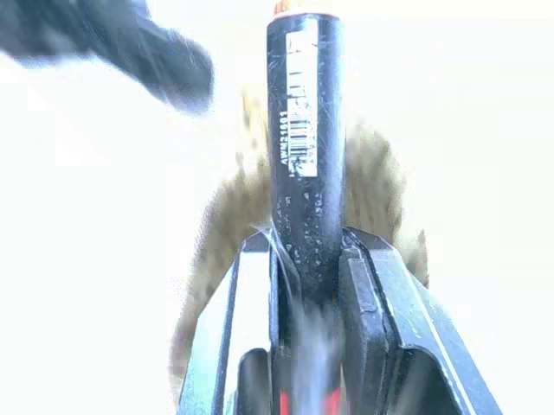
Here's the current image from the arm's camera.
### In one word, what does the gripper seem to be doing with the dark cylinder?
Grasping

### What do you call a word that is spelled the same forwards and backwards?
A palindrome

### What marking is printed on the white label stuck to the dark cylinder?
A barcode with small text

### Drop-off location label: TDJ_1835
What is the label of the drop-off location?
The drop-off location label is TDJ_1835.

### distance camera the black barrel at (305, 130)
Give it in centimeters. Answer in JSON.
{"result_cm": 7.4}

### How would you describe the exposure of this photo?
Very bright and overexposed

